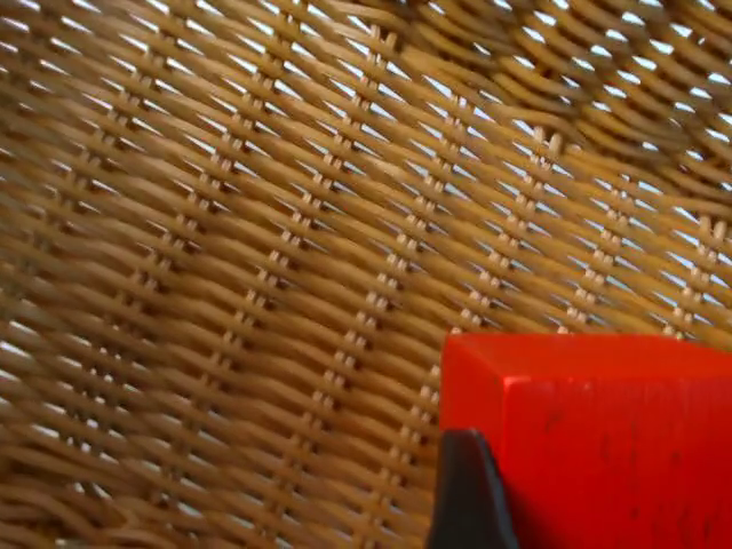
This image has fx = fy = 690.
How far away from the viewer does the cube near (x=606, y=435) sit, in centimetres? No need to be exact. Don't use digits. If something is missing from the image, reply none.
Ten centimetres.
